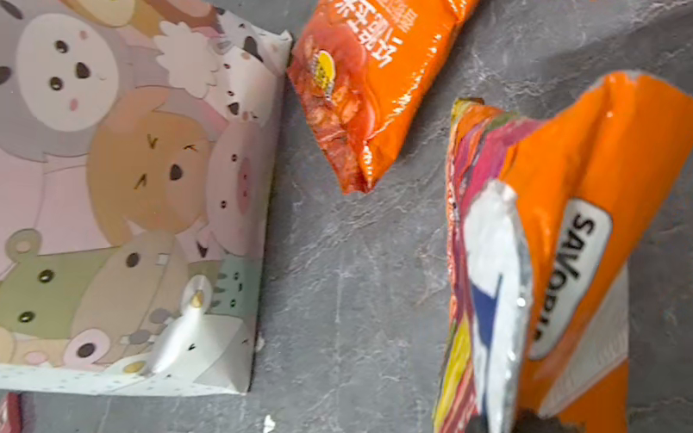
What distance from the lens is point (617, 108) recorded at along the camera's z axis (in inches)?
3.34

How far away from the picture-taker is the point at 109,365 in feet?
1.056

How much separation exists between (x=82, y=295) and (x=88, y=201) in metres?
0.039

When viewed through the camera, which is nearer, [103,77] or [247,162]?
[103,77]

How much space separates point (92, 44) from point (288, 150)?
0.387ft

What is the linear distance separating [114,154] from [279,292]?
112 mm

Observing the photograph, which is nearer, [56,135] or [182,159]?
[56,135]

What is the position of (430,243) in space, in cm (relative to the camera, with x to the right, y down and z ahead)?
(3.9, 1.1, 26.5)

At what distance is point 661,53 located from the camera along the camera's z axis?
183mm

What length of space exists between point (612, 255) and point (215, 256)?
0.266 m

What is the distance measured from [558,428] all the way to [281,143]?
0.311m

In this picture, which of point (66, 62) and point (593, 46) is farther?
point (66, 62)

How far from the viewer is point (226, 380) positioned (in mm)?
354

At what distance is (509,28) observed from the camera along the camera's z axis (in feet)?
0.799

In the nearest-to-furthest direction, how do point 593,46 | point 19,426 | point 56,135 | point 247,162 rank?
point 593,46 → point 56,135 → point 247,162 → point 19,426

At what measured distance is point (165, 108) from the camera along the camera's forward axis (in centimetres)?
31.4

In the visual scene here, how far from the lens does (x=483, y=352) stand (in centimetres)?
8.9

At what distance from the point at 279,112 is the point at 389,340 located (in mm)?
168

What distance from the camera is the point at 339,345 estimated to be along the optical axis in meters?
0.307

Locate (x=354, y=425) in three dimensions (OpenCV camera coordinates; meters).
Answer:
(0.008, 0.087, 0.289)

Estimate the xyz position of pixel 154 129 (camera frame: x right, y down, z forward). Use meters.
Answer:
(-0.087, -0.042, 0.310)

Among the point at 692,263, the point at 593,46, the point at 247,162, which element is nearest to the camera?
the point at 692,263

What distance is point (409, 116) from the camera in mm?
262
